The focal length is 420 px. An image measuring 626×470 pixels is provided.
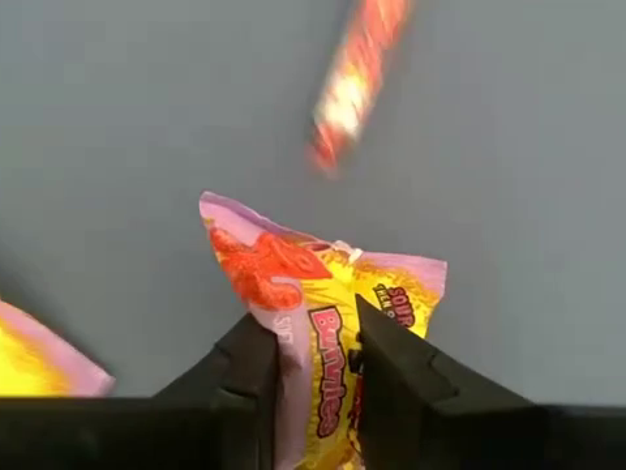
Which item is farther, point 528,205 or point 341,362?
point 528,205

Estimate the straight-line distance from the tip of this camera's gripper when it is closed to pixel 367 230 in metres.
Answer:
0.034

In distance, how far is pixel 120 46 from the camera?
118 millimetres

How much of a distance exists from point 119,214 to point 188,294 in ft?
0.103

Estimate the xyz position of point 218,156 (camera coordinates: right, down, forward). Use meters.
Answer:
(-0.028, -0.024, 0.124)

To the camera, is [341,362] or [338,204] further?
[338,204]

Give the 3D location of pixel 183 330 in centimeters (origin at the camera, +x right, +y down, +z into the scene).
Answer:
(-4.0, 2.9, 12.6)

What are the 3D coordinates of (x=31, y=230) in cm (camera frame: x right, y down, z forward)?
(-8.3, -0.1, 11.7)

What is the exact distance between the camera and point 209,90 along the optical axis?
12.2 cm

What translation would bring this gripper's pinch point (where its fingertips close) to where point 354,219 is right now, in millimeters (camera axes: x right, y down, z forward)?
(12, -23, 21)

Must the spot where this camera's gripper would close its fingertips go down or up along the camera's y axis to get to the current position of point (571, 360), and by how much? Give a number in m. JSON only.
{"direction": "down", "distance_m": 0.022}

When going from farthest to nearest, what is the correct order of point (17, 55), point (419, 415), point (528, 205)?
1. point (528, 205)
2. point (17, 55)
3. point (419, 415)

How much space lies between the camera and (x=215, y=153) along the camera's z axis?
0.124 m

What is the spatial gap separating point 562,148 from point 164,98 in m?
0.123

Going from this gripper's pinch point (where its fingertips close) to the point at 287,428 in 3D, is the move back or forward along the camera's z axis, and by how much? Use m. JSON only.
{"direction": "back", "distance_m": 0.030}

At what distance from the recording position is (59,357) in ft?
0.386

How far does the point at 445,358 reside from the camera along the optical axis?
0.073 meters

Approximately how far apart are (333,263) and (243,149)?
48 millimetres

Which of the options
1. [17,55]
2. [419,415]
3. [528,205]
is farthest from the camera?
[528,205]

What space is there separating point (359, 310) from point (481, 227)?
0.204ft

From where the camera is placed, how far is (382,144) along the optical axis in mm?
131

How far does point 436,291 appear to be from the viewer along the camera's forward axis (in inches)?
4.32

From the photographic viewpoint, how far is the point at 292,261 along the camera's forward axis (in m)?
0.094

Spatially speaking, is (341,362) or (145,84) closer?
(341,362)

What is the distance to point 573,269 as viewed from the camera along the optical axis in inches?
5.59

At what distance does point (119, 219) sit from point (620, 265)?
0.159 m

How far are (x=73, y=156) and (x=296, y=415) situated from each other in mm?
96
